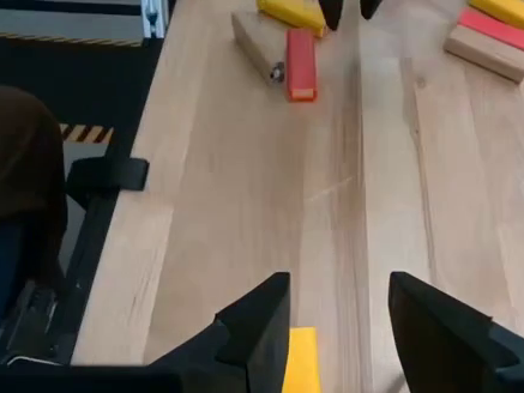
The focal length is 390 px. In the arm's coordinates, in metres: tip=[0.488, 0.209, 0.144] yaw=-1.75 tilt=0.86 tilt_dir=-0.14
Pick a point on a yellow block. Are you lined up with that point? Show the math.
Yellow block: pixel (302, 384)
Spot straight below the gripper: (337, 360)
Error right in the picture ≈ -0.020 m
Error up in the picture ≈ -0.015 m
Picture right, in the arm's axes = (cos(yaw), sin(yaw)) = (cos(-1.75), sin(-1.75)) = (-0.178, -0.984)
Picture up, in the arm's axes = (-sin(yaw), cos(yaw)) = (0.984, -0.178)
Move = error right × picture right + error up × picture up = -0.020 × (-0.178, -0.984) + (-0.015) × (0.984, -0.178) = (-0.011, 0.022) m
Goal = tip + move = (0.488, 0.209) + (-0.011, 0.022) = (0.477, 0.231) m
Distance to move = √((-0.011)² + 0.022²) = 0.025 m
Lined up (within 0.02 m)? 0.025 ≥ 0.02, so no
